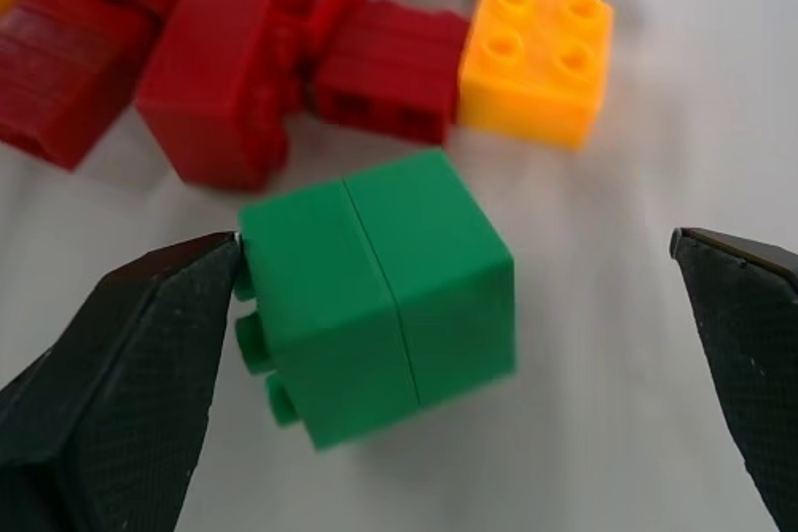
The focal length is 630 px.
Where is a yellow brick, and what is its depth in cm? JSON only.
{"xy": [537, 58], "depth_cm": 14.4}
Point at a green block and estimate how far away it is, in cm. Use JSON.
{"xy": [373, 290], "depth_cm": 9.4}
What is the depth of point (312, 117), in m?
0.154
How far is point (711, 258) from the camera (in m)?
0.091
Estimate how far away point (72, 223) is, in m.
0.140
